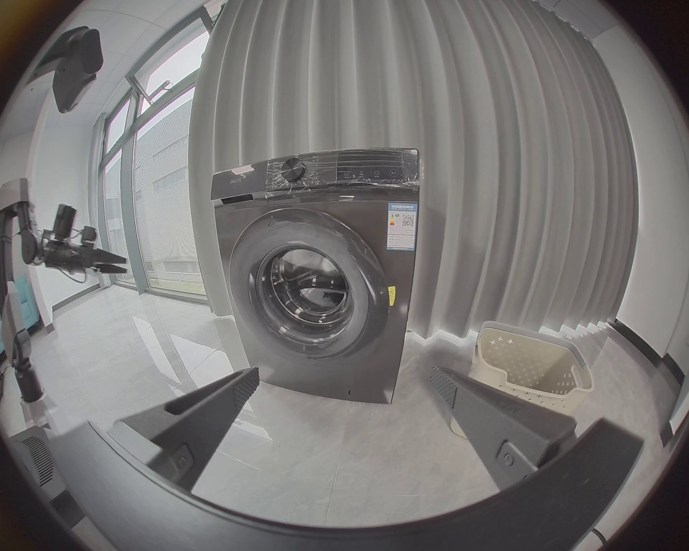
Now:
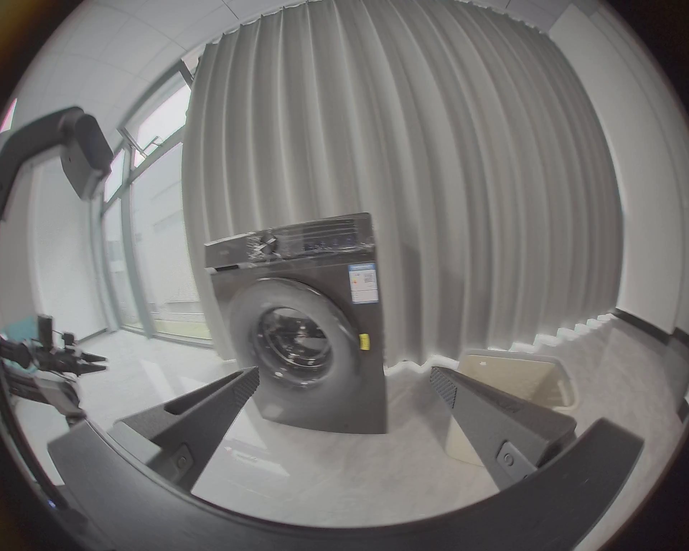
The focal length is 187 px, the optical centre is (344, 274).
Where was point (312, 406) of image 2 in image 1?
[315, 368]
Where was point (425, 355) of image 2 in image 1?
[431, 329]
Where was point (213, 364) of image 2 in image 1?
[206, 320]
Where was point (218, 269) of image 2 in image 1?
[225, 200]
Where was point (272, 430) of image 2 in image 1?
[265, 392]
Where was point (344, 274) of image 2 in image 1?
[381, 213]
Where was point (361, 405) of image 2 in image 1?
[372, 371]
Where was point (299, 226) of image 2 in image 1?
[334, 153]
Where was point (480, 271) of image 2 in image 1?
[500, 249]
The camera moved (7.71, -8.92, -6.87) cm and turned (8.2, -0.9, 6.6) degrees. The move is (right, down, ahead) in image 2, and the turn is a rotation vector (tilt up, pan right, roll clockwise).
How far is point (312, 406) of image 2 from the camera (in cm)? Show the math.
In image 1: (315, 368)
Lens distortion: too large to triangulate
Estimated depth ≈ 62.6 cm
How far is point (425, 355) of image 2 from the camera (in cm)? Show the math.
In image 1: (431, 329)
Lens distortion: too large to triangulate
Estimated depth ≈ 96.9 cm
